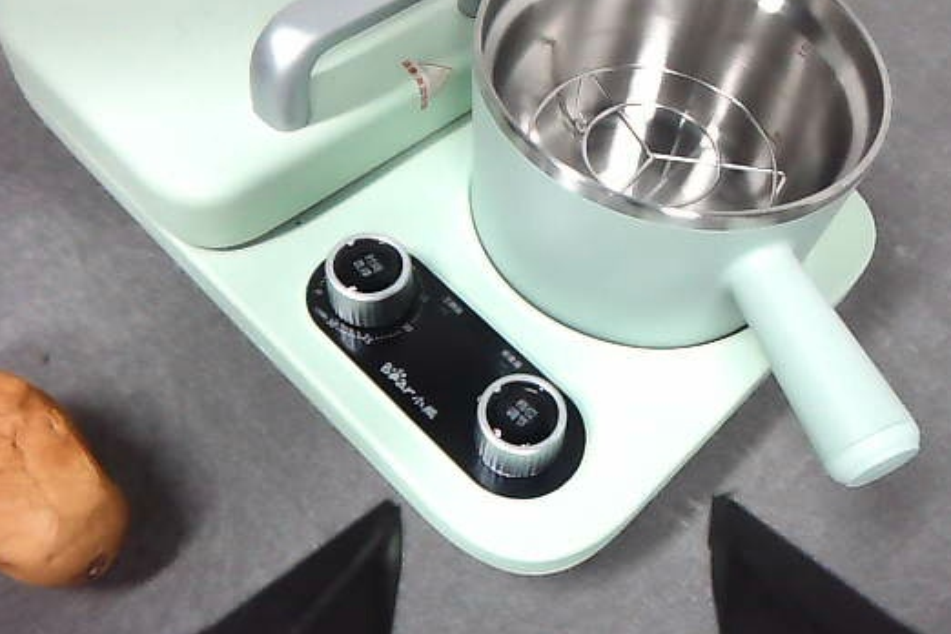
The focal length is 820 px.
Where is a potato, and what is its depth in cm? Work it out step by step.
Location: (30, 478)
Edges: (42, 390), (42, 585)
Apparent size = 585 - 390 = 195 px
Actual size ≈ 7.2 cm
Depth = focal length × actual size / apparent size = 820 × 7.2 / 195 = 30.3 cm
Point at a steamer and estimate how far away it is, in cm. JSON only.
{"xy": [676, 148], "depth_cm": 36.6}
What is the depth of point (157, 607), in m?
0.319
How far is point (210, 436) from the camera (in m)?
0.358
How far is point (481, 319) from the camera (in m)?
0.337
